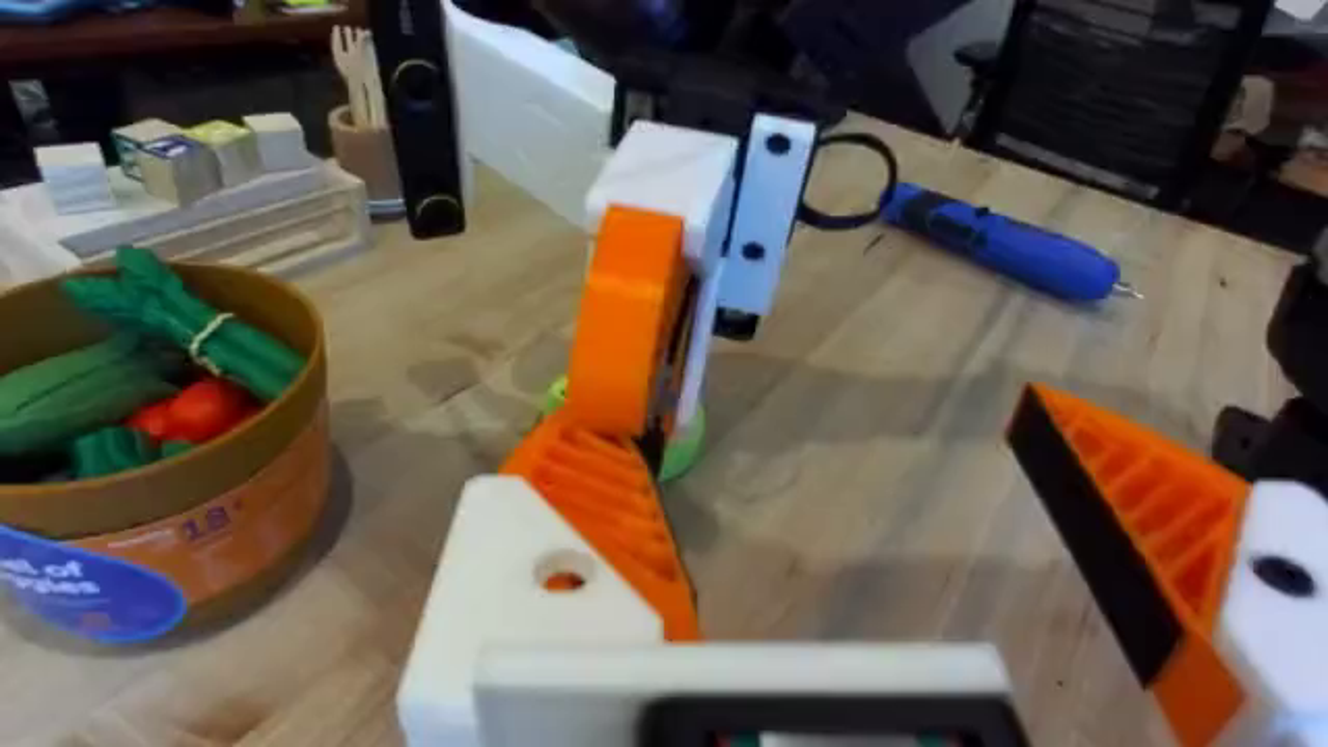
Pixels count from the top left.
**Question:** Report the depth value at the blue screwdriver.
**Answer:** Approx. 63.3cm.

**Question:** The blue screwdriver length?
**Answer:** Approx. 19.8cm.

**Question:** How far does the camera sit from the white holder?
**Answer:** Approx. 48.7cm.

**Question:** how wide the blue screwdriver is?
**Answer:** Approx. 4.5cm.

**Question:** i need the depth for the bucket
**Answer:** Approx. 24.9cm.

